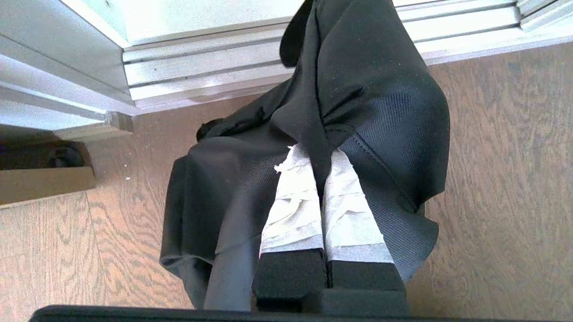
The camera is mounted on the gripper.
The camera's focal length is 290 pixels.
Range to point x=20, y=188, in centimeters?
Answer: I'd estimate 38.6 cm.
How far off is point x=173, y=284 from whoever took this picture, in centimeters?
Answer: I'd estimate 61.2 cm.
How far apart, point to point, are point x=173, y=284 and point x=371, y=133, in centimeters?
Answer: About 61.7 cm apart.
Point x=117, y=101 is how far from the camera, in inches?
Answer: 17.7 in.
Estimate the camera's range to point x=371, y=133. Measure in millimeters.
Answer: It's about 123 mm away.
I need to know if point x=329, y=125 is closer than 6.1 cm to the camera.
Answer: No
